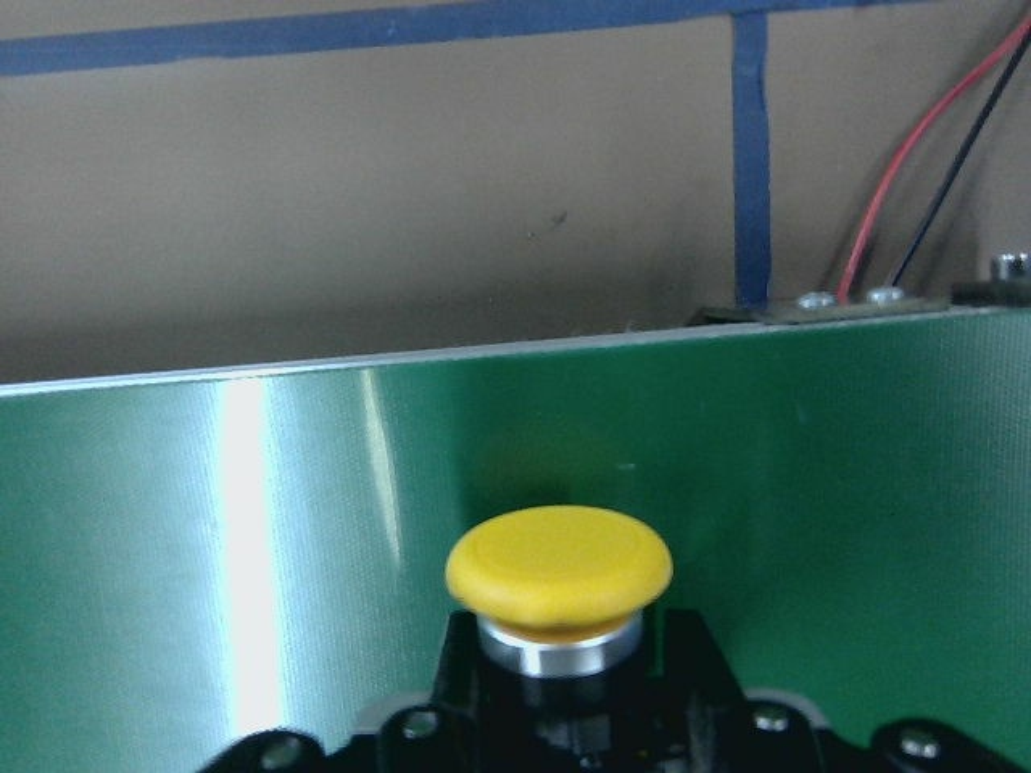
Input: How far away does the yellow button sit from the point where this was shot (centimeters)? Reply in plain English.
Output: The estimated depth of the yellow button from the camera is 13.5 cm.
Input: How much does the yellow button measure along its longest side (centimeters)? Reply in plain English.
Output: At full length, the yellow button measures close to 4.2 cm.
